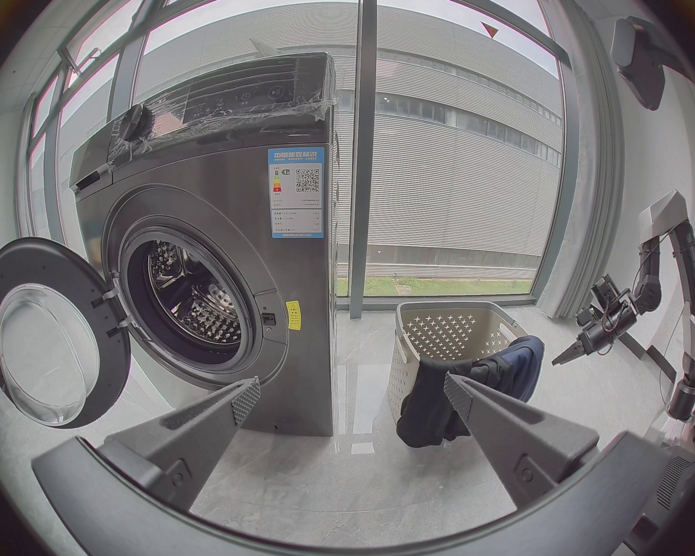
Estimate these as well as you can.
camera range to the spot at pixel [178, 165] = 193 mm
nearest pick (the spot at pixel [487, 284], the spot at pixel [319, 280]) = The spot at pixel [319, 280]
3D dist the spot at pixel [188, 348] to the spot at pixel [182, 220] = 331 mm
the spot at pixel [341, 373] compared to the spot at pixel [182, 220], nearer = The spot at pixel [182, 220]
